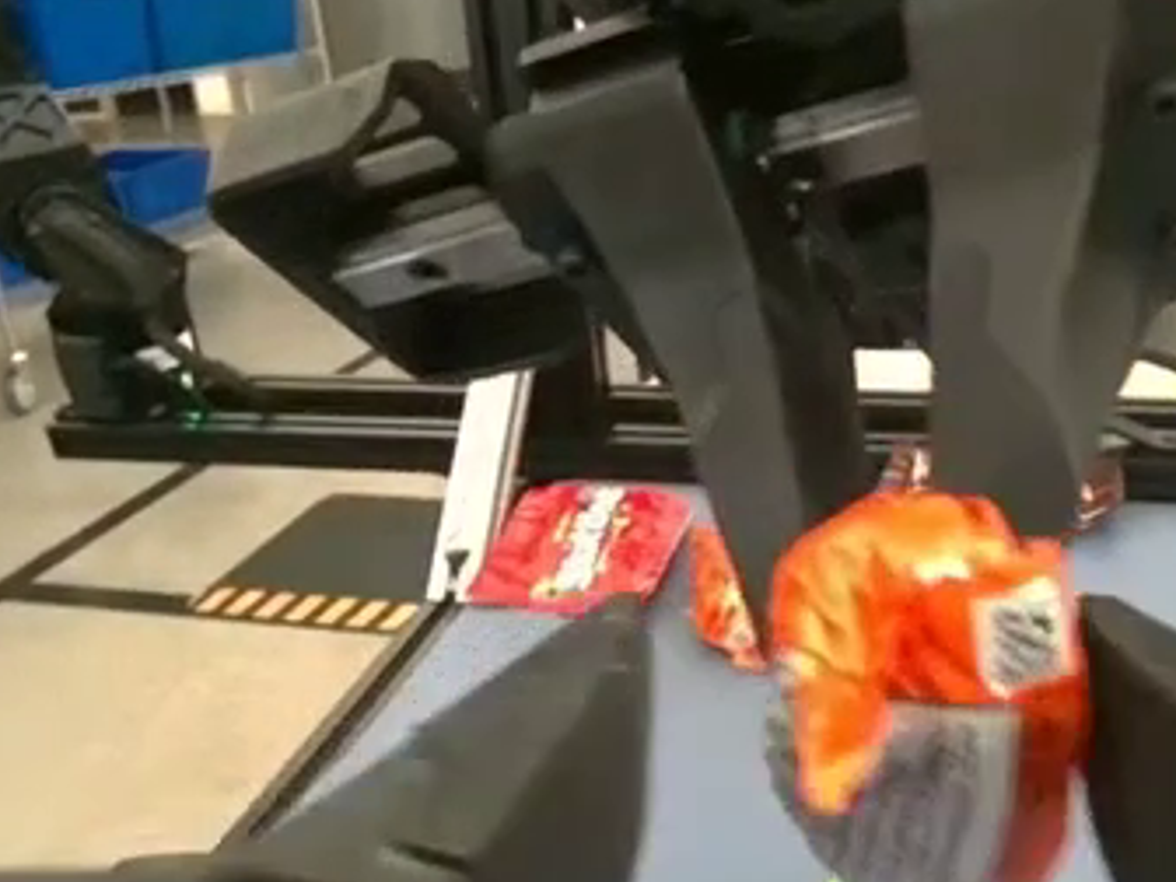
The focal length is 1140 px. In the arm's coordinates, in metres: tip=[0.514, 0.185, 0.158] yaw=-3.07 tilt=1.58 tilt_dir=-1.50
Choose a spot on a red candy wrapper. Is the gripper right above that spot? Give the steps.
Red candy wrapper: pixel (593, 537)
Going straight down, the gripper lands: below the image
Offset right in the image ≈ -0.088 m
Offset up in the image ≈ 0.303 m
Image right, in the arm's axes = (cos(yaw), sin(yaw)) = (cos(-3.07), sin(-3.07)) = (-0.997, -0.072)
Image up, in the arm's axes = (-sin(yaw), cos(yaw)) = (0.072, -0.997)
Move = offset right × image right + offset up × image up = -0.088 × (-0.997, -0.072) + 0.303 × (0.072, -0.997) = (0.110, -0.296) m
Goal = tip + move = (0.514, 0.185) + (0.110, -0.296) = (0.624, -0.111) m
Distance to move = √(0.110² + (-0.296)²) = 0.316 m
Lined up (within 0.02 m)? 0.316 ≥ 0.02, so no
